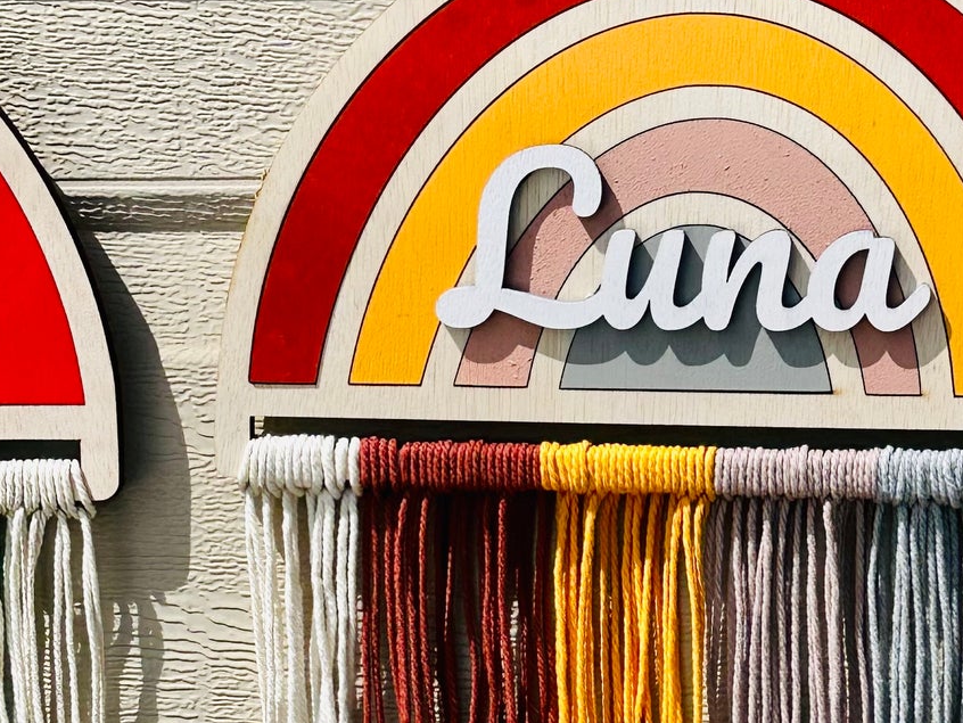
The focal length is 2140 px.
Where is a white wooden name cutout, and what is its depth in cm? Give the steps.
Position in the image: (665, 272)
Edges: (478, 251), (929, 297)
Size in the image = √((929 - 478)² + (297 - 251)²) = 453 px
Physical size ≈ 14.4 cm
Depth = focal length × physical size / size in the image = 2140 × 14.4 / 453 = 68.0 cm
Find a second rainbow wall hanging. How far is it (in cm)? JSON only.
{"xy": [708, 610], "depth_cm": 70.9}
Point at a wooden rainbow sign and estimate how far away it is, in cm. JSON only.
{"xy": [706, 202], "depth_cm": 68.5}
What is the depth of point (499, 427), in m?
0.701
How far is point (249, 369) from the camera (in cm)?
69.1
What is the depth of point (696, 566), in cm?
70.3
